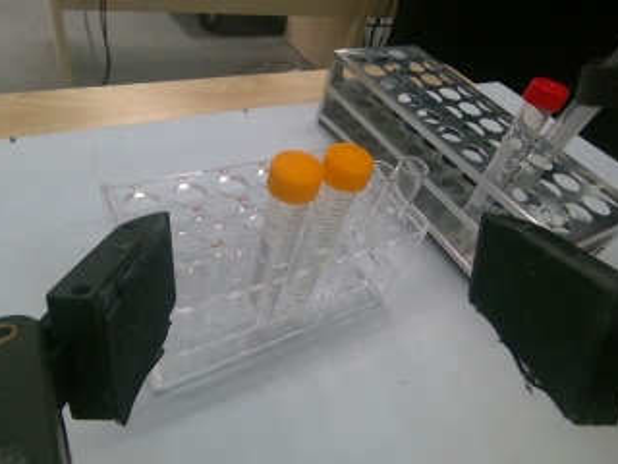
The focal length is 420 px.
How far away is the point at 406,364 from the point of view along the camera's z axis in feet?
0.834

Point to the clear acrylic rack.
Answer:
[190,207]

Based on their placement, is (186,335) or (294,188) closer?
(294,188)

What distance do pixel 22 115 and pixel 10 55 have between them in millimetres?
1700

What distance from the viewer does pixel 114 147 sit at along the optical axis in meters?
0.323

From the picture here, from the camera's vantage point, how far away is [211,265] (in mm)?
181

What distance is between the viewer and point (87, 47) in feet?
5.647

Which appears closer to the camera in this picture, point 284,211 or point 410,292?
point 284,211

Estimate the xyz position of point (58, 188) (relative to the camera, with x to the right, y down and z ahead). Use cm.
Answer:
(-17.5, -3.1, 28.0)

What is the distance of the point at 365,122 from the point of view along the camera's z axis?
0.358 meters

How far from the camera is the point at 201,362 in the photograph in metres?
0.222

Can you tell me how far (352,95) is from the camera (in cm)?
37.4

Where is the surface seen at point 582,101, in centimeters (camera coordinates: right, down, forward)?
(15.3, -7.4, 24.6)

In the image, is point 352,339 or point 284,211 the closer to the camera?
point 284,211

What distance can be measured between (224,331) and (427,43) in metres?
1.397

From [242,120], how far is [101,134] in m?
0.125

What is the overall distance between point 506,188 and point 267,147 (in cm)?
19.5

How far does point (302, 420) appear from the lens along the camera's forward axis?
0.215m
